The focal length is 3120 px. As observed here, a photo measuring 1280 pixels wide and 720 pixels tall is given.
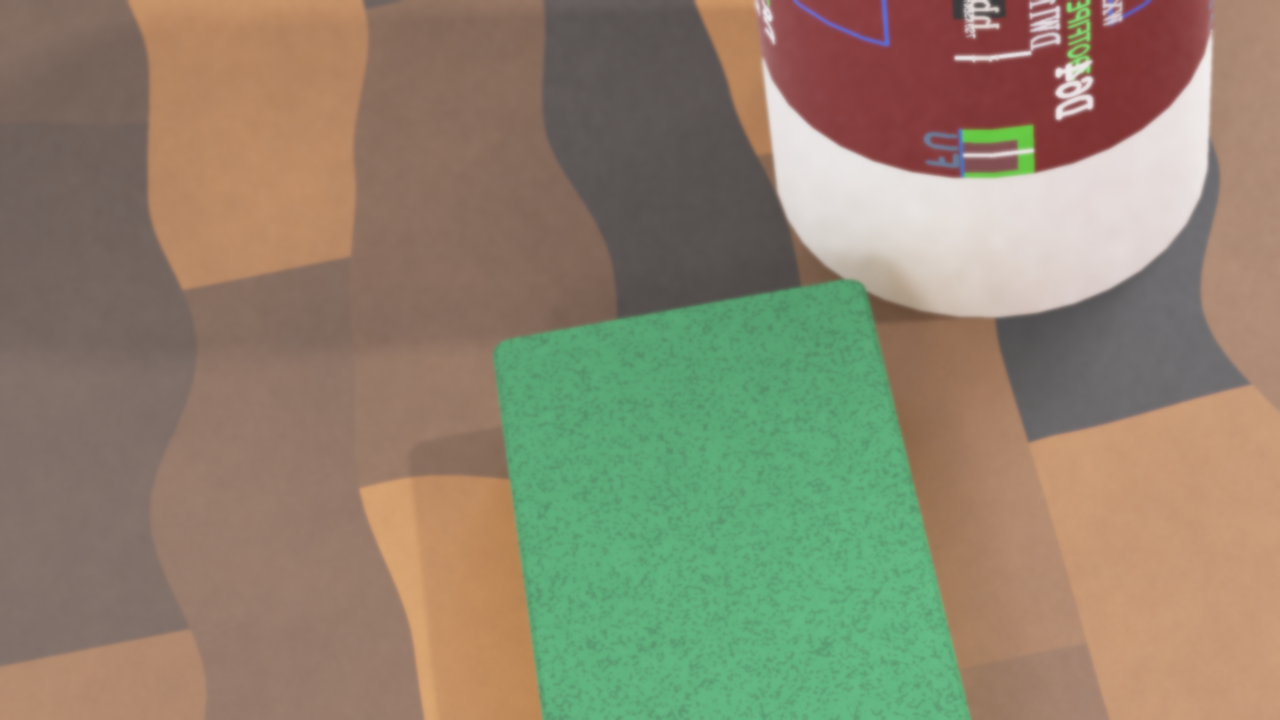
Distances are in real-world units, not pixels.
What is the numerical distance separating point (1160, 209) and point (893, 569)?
11.0 cm

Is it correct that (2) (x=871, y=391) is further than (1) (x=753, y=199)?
No

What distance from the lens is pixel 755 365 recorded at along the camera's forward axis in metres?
0.573

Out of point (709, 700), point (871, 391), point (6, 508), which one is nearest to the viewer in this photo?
point (709, 700)

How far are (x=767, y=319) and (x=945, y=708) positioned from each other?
9.2 centimetres

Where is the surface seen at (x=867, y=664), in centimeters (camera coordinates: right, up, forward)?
(3.8, -5.1, 52.8)

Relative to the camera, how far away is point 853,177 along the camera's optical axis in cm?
59.6

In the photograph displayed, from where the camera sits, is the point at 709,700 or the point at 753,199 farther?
the point at 753,199

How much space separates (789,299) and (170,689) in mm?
136

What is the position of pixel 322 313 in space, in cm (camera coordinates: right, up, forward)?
(-6.4, 0.9, 63.3)

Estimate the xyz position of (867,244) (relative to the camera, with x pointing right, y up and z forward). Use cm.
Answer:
(4.4, 2.2, 60.9)

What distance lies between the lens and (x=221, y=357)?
629 mm

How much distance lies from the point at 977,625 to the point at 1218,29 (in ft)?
0.521

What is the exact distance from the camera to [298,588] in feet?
1.934

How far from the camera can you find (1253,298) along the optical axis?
0.608m

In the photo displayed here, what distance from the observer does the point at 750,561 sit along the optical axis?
545 millimetres

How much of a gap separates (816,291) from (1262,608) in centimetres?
10.0

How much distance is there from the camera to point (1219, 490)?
0.580 m

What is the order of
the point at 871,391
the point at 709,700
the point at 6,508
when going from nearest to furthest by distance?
the point at 709,700
the point at 871,391
the point at 6,508

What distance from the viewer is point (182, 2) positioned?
2.287 feet

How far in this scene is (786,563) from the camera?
543 millimetres

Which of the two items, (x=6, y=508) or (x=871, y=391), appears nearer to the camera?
(x=871, y=391)

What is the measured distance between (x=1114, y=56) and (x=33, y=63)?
0.253 m
